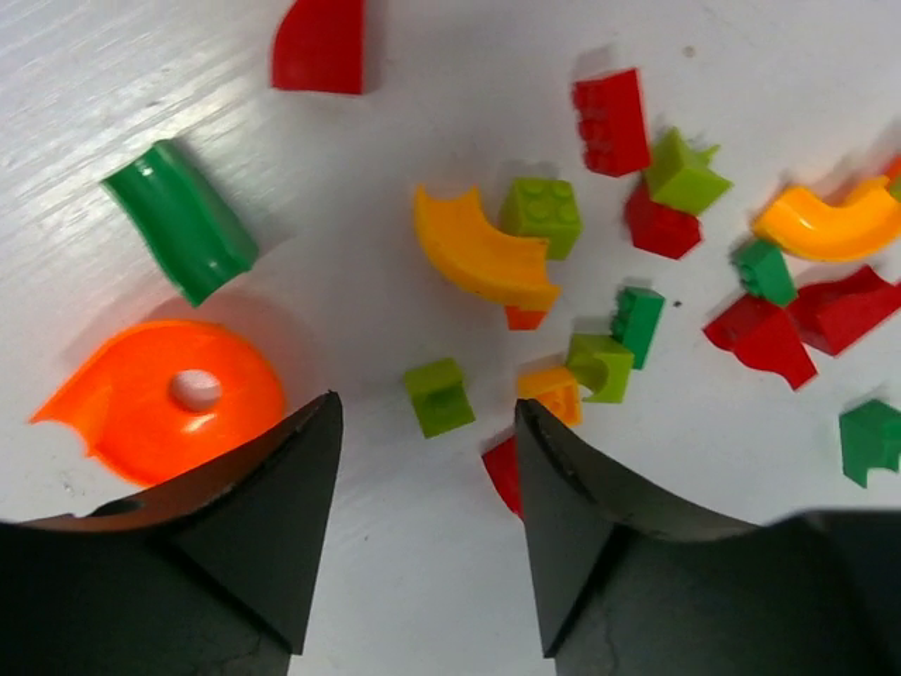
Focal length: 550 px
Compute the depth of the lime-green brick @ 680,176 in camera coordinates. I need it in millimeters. Approx. 139 millimeters
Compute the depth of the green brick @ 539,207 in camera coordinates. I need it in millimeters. Approx. 134 millimeters
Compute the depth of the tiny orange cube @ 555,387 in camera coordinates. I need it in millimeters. Approx. 163 millimeters
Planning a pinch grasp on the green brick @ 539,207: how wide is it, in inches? Approx. 0.8 inches
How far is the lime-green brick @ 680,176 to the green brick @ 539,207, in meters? Approx. 0.038 meters
